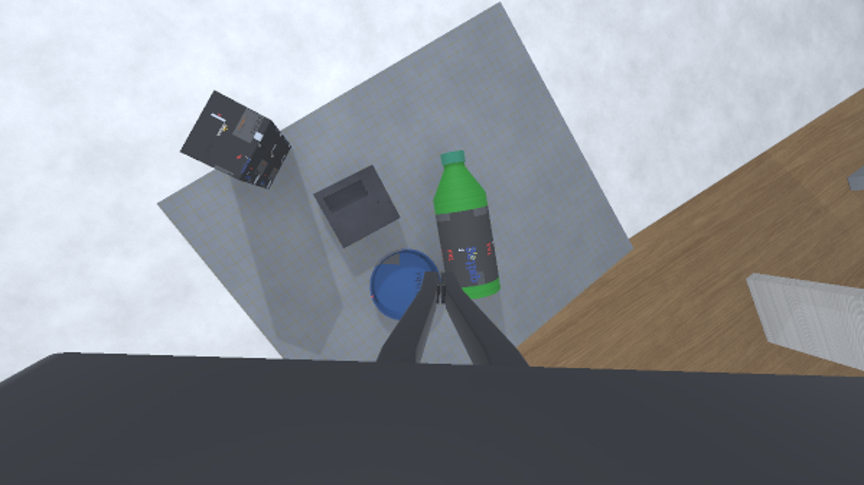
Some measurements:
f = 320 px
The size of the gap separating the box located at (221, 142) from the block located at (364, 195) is 4.8 cm.
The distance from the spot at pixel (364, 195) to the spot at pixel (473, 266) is 15.5 cm.
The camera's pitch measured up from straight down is 16 degrees.
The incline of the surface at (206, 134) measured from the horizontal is 0 degrees.
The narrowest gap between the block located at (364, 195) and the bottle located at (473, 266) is 4.3 cm.
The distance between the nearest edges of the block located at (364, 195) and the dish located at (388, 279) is 3.3 cm.
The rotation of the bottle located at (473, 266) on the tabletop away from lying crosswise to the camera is 80 degrees.
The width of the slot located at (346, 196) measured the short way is 2.0 cm.
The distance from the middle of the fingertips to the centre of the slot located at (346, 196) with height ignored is 6.6 cm.
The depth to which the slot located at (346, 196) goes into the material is 1.0 cm.
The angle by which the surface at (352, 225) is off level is 0 degrees.
